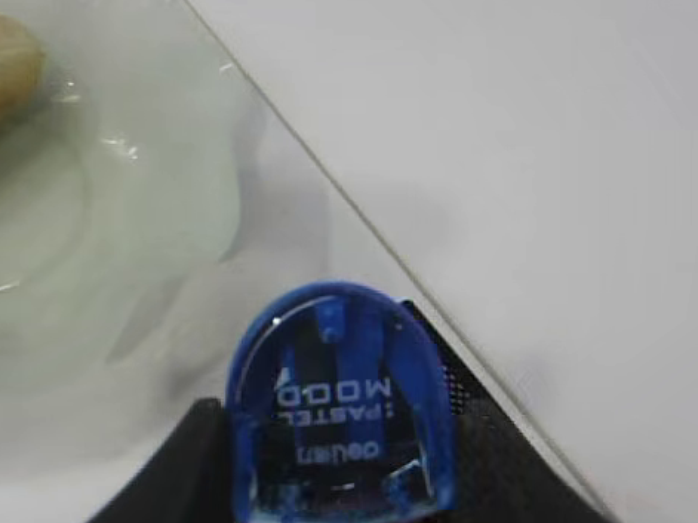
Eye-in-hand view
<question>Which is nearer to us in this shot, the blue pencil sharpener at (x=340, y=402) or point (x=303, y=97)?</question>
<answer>the blue pencil sharpener at (x=340, y=402)</answer>
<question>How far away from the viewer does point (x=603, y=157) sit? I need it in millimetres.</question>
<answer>approximately 400 mm</answer>
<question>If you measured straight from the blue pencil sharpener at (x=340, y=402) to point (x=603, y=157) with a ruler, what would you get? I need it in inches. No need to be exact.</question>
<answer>approximately 13 in</answer>
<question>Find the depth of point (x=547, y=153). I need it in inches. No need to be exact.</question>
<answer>approximately 15 in</answer>
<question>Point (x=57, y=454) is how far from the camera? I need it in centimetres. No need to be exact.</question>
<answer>approximately 26 cm</answer>
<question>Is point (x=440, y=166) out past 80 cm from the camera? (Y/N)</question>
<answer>N</answer>
